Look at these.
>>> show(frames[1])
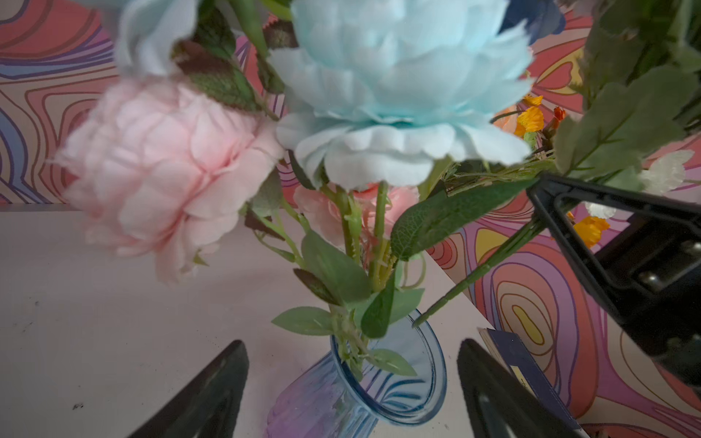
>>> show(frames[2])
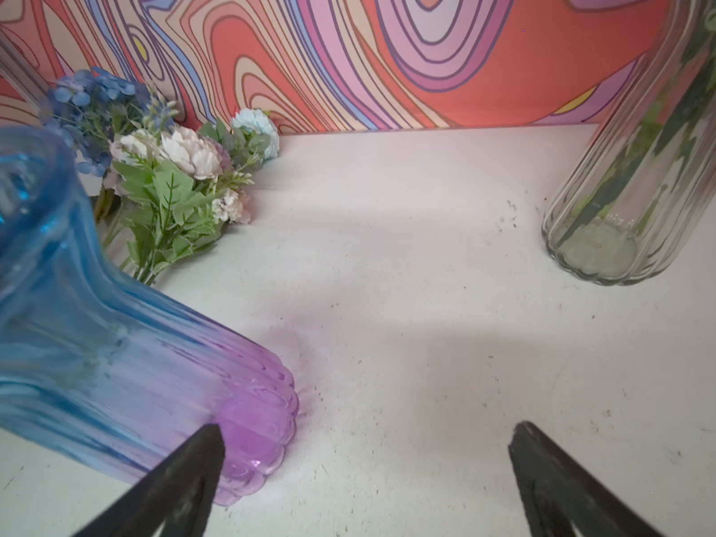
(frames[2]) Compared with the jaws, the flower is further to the left in the image.
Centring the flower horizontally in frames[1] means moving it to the right.
